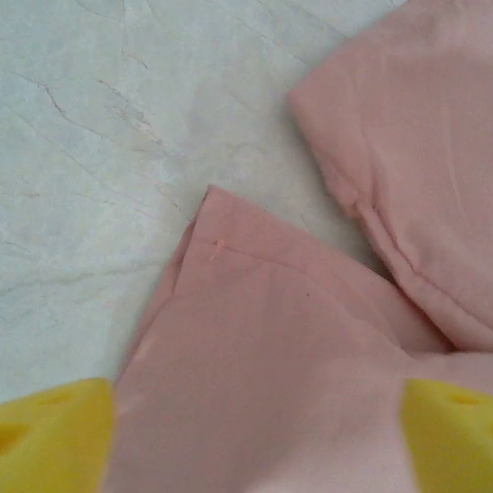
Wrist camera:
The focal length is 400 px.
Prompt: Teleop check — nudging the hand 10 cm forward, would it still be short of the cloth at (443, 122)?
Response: Yes

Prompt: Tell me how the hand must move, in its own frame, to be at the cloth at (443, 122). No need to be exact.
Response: Right 13 cm, up 3 cm, forward 23 cm

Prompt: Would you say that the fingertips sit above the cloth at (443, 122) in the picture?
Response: No

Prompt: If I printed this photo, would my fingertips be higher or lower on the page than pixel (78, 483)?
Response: Higher

